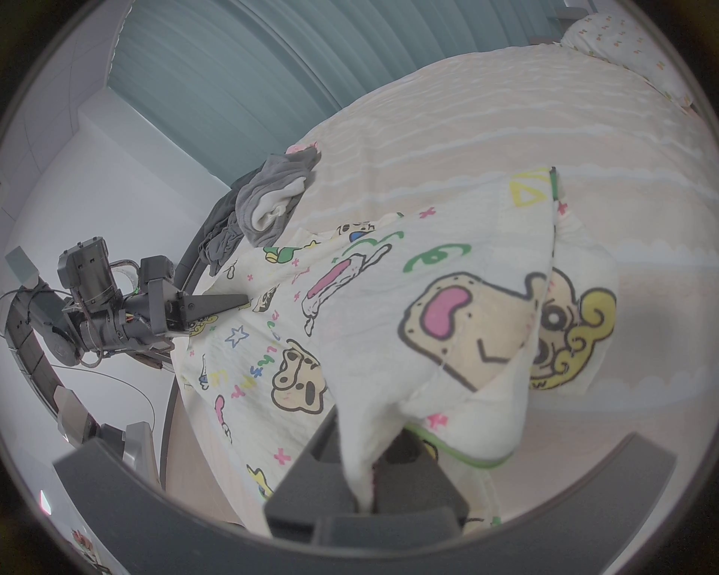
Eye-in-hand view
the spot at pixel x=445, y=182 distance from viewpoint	0.152m.
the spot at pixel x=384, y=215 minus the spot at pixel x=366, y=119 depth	-0.238m.
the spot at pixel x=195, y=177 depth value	1.539m.
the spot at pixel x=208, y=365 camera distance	0.153m.
